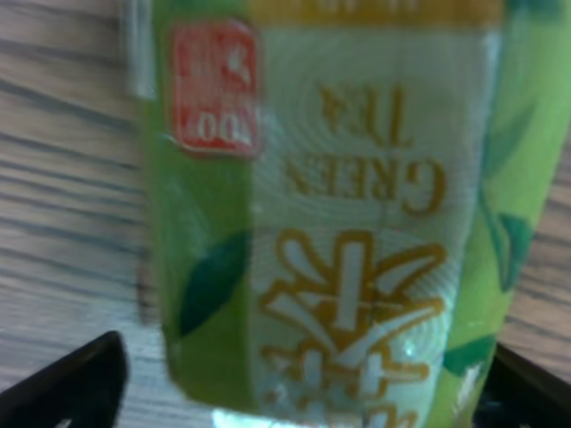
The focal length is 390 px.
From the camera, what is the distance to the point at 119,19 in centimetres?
8.0

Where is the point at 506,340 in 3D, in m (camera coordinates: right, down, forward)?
(0.065, 0.037, 0.112)

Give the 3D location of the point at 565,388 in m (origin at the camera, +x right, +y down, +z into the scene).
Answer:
(0.048, 0.030, 0.065)

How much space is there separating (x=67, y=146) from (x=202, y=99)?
5.6 cm

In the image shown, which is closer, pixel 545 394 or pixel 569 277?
pixel 545 394

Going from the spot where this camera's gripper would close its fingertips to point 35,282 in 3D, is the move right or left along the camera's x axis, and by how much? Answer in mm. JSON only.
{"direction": "left", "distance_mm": 67}

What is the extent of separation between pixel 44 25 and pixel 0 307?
0.073 m

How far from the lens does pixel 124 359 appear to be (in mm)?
97

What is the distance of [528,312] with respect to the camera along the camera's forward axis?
0.108 metres

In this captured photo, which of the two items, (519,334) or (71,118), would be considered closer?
(71,118)

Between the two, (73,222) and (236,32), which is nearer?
(236,32)

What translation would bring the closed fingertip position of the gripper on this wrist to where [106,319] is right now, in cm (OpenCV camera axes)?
(-5.0, -0.6, 1.0)

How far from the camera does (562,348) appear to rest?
0.371 feet

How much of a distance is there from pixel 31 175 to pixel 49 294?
32 millimetres

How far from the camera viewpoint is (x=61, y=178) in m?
0.092

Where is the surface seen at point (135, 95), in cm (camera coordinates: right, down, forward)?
(-3.3, -2.6, 8.6)

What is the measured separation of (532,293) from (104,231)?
0.380 ft

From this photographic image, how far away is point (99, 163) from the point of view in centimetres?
9.1

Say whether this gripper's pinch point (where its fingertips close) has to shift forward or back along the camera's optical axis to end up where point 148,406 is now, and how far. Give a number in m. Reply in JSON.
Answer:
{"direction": "forward", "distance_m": 0.021}

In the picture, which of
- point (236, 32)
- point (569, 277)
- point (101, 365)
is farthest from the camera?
point (569, 277)

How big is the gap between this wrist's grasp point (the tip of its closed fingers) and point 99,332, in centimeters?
5.4

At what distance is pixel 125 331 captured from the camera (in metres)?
0.107

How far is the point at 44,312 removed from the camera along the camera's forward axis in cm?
10.4

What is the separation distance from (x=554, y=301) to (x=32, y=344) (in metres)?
0.147

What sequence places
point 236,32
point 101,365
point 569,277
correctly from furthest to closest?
point 569,277 > point 101,365 > point 236,32

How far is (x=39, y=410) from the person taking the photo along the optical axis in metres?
0.065

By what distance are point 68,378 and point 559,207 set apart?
0.389 feet
